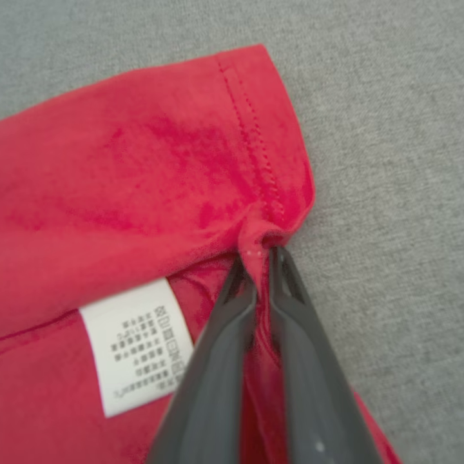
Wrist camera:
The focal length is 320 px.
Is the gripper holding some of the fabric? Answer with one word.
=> Yes
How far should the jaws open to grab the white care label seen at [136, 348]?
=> 2.7 cm
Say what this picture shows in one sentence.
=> A dark gripper is pinching a piece of red fabric with a stitched hem and a white label, lying on a grey textured surface.
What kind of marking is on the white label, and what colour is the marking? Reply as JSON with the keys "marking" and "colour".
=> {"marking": "printed text and symbols", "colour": "grey"}
